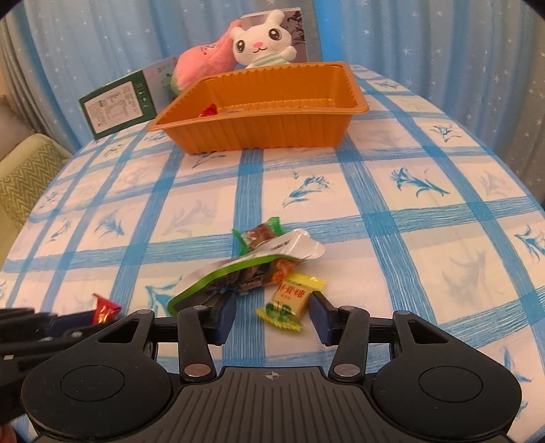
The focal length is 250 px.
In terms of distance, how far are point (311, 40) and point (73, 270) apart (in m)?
0.793

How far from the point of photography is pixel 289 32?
42.1 cm

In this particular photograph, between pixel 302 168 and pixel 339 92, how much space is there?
18.2cm

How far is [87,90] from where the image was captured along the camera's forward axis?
80.6cm

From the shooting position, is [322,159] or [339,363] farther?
[322,159]

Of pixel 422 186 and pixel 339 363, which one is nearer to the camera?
pixel 339 363

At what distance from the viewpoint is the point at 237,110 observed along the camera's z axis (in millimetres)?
409

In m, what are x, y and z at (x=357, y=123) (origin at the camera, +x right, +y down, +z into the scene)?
(0.125, -0.162, 0.330)

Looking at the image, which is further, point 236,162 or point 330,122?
point 236,162

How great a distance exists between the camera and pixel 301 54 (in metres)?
0.460

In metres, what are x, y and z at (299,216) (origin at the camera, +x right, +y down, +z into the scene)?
(0.025, -0.017, 0.226)

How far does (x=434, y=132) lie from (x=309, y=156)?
20.5 centimetres

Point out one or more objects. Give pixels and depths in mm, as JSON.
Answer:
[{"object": "checked tablecloth", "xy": [426, 239], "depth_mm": 186}, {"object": "yellow candy", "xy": [290, 302], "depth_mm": 159}]

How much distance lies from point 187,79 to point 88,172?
0.929ft

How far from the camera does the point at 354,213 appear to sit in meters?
0.217

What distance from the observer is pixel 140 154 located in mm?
373

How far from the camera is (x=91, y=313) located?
16.2cm

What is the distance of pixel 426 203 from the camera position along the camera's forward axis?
0.694ft
